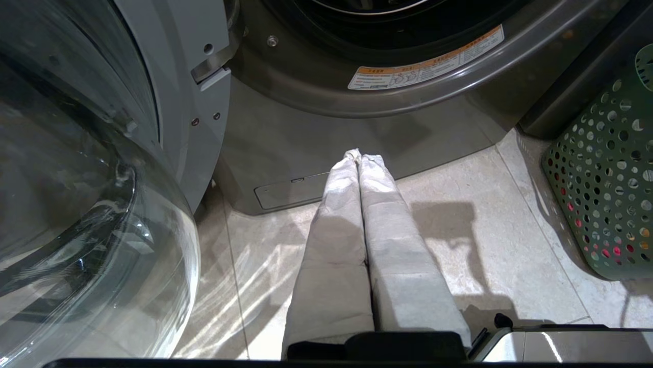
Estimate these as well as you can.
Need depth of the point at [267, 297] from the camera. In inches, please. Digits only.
26.6
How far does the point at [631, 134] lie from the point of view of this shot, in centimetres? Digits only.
55.8
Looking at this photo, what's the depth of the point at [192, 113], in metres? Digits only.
0.270
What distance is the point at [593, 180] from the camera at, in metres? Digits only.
0.656
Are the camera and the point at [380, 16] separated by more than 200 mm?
yes
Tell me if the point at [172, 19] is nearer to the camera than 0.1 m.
no
